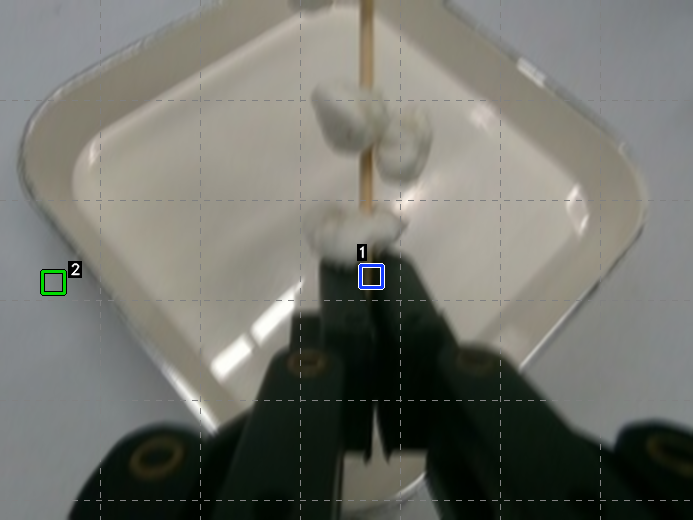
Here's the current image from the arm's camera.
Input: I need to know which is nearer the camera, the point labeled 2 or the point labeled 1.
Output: the point labeled 1
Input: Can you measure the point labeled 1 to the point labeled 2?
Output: approx. 9.7 cm
